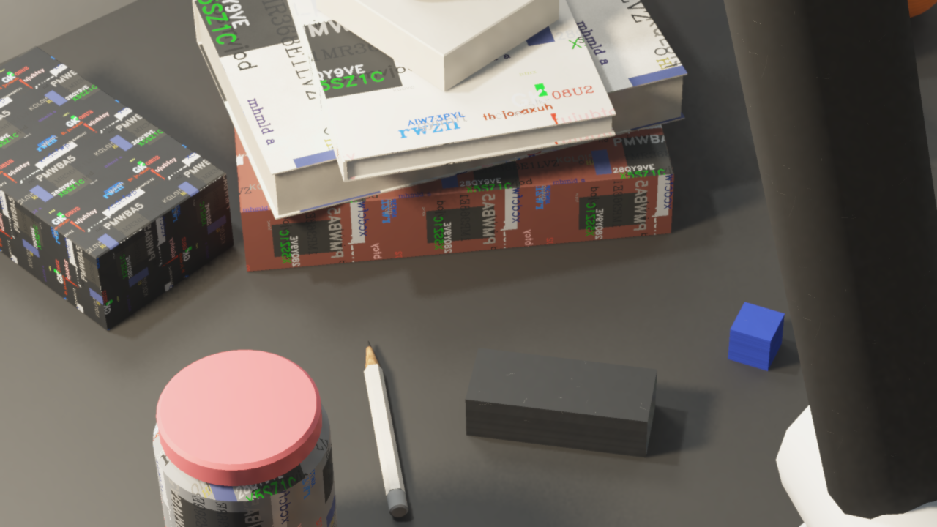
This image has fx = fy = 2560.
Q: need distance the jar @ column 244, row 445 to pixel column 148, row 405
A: The distance of the jar @ column 244, row 445 from pixel column 148, row 405 is about 0.21 m.
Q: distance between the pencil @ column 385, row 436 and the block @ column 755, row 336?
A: The estimated distance from the block @ column 755, row 336 to the pencil @ column 385, row 436 is 0.21 m.
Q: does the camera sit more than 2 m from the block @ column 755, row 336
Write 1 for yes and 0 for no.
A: 0
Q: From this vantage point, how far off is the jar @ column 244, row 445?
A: The picture puts the jar @ column 244, row 445 at a depth of 1.20 m.
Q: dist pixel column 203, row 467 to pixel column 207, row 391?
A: Pixel column 203, row 467 and pixel column 207, row 391 sit about 0.05 m from each other.
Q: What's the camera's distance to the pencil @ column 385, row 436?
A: The distance from the camera to the pencil @ column 385, row 436 is 1.36 m.
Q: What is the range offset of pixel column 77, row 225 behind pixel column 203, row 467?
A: Taking pixel column 203, row 467 as the reference, pixel column 77, row 225 is farther away by 0.22 m.
